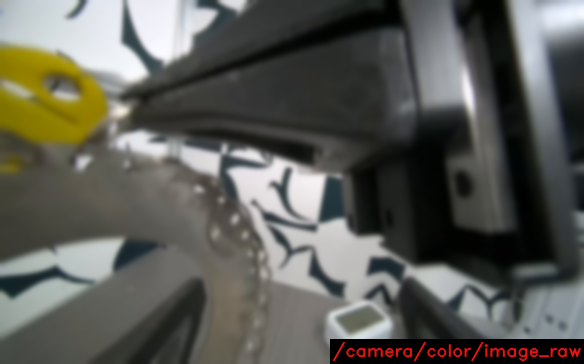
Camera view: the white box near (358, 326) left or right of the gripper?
right

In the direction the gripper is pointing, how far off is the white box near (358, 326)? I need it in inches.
6.7

